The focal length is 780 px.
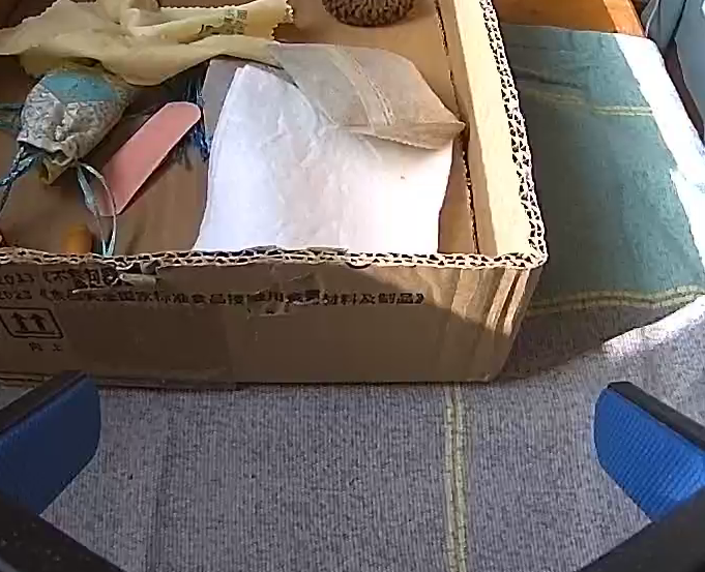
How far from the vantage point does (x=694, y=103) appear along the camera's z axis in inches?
39.16

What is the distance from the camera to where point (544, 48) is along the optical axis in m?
0.405

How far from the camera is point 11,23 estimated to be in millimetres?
377

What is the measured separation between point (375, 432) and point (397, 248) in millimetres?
70

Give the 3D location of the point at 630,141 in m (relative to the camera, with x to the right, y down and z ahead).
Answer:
(0.141, -0.071, 0.366)

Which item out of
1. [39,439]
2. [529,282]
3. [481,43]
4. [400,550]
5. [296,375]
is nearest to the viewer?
[39,439]

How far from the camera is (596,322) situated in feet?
0.986

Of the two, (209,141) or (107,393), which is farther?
(209,141)

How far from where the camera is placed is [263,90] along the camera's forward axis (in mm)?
304

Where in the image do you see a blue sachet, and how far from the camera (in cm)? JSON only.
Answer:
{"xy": [71, 112], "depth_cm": 29.7}

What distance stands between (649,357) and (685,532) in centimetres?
23.1

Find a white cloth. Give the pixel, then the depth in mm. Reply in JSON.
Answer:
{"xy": [325, 169], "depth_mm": 299}

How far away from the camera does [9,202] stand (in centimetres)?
29.8

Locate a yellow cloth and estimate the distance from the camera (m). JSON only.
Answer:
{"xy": [139, 29], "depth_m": 0.330}

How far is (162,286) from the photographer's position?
22.2 centimetres

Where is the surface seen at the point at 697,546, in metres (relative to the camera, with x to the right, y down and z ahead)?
(0.036, 0.028, 0.072)

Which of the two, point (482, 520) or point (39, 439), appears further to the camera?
point (482, 520)

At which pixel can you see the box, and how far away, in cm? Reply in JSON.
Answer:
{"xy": [170, 313], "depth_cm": 23.4}

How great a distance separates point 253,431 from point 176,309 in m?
0.061

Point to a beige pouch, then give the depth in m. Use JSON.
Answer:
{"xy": [377, 101], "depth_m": 0.305}

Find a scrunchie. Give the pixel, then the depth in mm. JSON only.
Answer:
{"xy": [369, 0], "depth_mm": 375}

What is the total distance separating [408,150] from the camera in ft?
1.017

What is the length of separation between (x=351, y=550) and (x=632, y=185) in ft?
0.702
